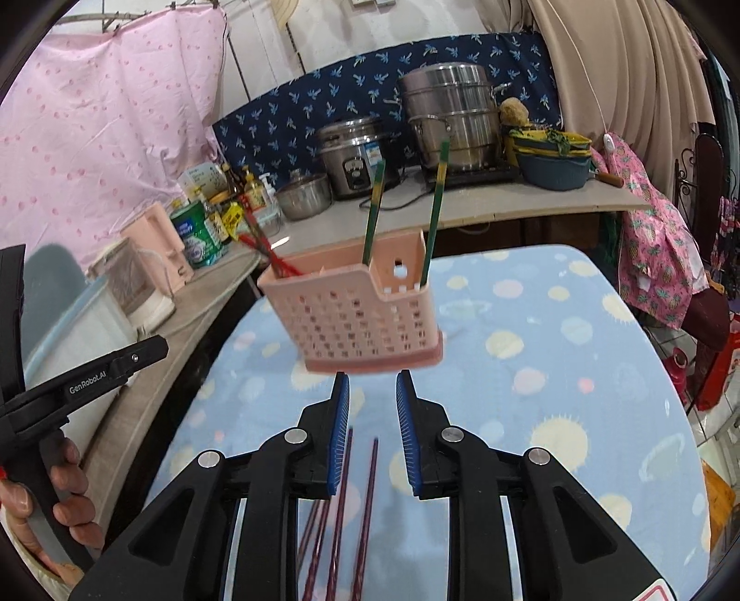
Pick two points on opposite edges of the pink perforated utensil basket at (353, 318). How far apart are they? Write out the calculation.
Actual size: about 15.8 cm
Opposite edges: (337, 244), (361, 372)
Size in pixels = sqrt((361 - 337)^2 + (372 - 244)^2) = 130 px
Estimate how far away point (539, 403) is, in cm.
24.6
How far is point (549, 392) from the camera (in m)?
0.250
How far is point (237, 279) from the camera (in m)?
0.579
